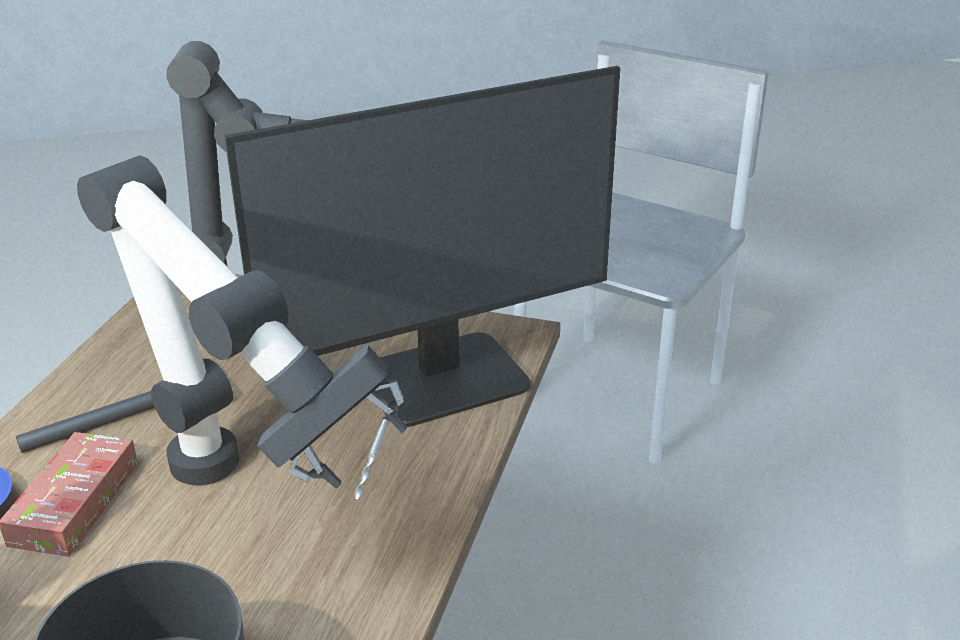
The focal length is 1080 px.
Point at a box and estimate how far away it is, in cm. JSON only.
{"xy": [69, 494], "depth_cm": 134.1}
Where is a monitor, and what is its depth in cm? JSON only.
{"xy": [432, 224], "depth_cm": 146.4}
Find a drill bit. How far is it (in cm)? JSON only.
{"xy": [372, 455], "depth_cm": 116.9}
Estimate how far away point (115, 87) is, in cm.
425.4
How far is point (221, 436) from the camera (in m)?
1.446
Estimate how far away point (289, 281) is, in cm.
141.0
